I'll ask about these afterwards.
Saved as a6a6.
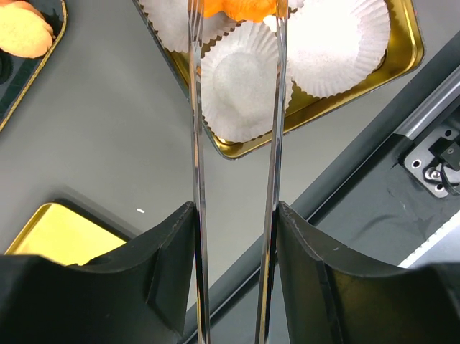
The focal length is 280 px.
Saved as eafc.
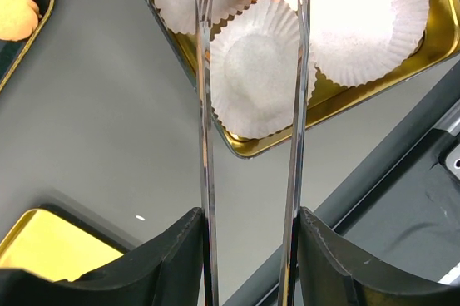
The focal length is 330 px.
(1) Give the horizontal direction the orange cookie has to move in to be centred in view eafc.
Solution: right
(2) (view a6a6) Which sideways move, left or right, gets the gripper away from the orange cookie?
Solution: right
